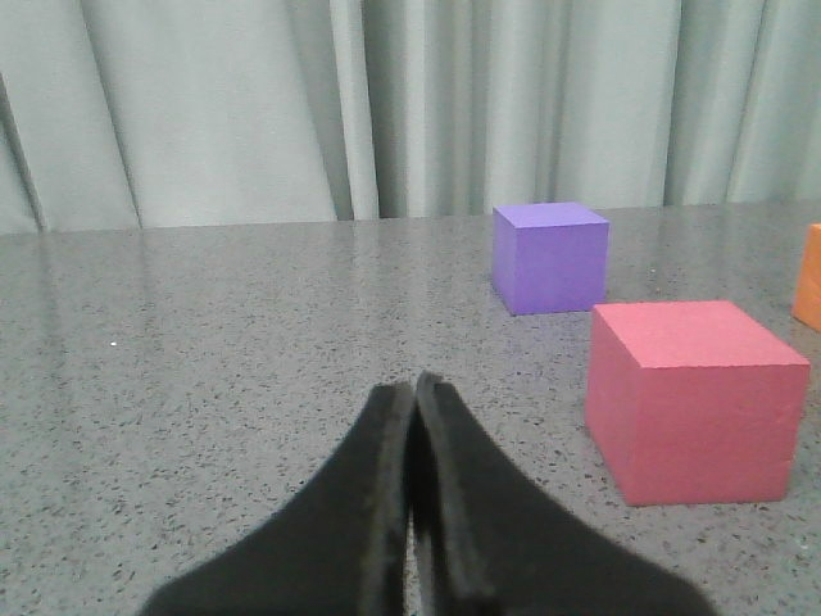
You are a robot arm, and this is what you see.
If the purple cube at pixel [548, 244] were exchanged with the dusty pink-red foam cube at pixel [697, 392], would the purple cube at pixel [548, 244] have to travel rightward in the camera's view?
yes

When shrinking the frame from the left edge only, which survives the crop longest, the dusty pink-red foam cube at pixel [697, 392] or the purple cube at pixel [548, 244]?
the dusty pink-red foam cube

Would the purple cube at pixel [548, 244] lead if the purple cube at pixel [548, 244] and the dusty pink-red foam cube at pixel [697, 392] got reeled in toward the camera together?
no

